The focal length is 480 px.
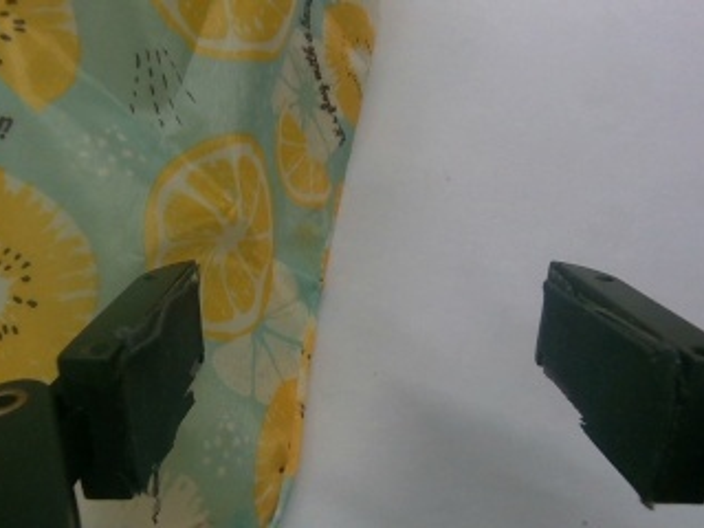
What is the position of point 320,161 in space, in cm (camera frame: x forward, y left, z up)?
(15.3, 1.0, 3.3)

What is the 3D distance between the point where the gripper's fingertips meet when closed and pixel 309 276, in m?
0.035

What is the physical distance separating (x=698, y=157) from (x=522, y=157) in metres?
0.070

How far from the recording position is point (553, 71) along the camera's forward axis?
0.721ft

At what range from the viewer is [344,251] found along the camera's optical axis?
0.167 meters

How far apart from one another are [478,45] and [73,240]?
8.12 inches

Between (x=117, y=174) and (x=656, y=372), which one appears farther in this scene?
(x=117, y=174)

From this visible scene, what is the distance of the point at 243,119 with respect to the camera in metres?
0.116

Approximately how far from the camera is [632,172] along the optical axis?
0.189 meters

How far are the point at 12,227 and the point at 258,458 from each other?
7.1 cm

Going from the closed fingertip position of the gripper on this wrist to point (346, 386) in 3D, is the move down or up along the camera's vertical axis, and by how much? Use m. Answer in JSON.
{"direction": "down", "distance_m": 0.030}

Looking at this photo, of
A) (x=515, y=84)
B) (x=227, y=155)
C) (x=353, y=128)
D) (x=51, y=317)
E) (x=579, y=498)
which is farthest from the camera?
(x=515, y=84)

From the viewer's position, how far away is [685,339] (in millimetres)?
69

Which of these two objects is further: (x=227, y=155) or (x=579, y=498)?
(x=579, y=498)

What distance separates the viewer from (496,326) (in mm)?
155

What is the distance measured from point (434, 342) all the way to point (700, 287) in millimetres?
93

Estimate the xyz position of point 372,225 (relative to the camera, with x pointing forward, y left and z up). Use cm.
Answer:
(17.3, -0.7, 1.4)

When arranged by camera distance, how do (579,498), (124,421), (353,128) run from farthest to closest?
(353,128)
(579,498)
(124,421)

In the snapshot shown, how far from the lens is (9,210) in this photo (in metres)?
0.085

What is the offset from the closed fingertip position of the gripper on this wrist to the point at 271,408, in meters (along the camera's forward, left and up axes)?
(0.005, 0.023, -0.029)

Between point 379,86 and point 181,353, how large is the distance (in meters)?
0.168

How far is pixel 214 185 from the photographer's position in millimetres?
107

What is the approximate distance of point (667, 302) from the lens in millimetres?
162

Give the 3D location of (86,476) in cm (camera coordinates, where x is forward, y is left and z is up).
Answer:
(6.4, 3.7, -2.9)

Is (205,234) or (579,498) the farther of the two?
(579,498)

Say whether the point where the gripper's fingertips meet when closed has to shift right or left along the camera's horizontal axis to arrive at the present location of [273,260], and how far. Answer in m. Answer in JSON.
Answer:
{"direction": "left", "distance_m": 0.025}

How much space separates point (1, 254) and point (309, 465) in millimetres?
92
